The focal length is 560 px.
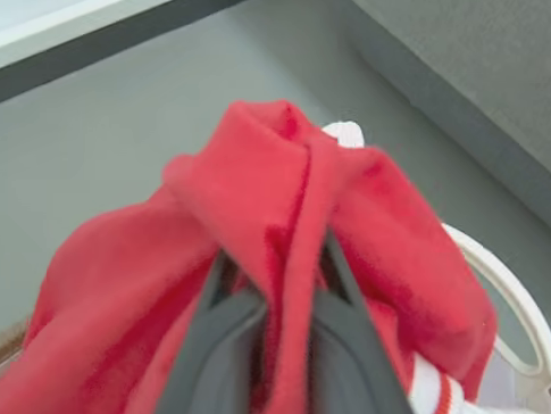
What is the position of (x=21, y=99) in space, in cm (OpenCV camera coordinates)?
(-23.5, -9.9, 49.9)

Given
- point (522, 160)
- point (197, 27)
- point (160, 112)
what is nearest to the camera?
point (522, 160)

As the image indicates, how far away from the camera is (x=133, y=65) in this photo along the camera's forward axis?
0.54 metres

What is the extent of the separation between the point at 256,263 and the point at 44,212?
1.330 ft

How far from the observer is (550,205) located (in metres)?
0.45

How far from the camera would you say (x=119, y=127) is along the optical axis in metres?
0.50

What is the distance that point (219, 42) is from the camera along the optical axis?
0.58 meters

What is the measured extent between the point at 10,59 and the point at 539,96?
1.399ft

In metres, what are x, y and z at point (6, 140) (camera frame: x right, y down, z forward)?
(-0.236, -0.058, 0.474)

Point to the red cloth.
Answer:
(83,334)

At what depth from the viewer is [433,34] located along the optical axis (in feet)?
1.43

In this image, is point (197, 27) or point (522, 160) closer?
point (522, 160)

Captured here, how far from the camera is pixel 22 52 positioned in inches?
18.44

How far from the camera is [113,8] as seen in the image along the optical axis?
49.8 cm

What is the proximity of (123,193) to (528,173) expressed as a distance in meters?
0.33

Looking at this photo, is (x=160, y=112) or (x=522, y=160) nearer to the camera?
(x=522, y=160)

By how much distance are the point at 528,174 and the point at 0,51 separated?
44.7 cm

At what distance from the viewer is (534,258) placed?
1.657 feet
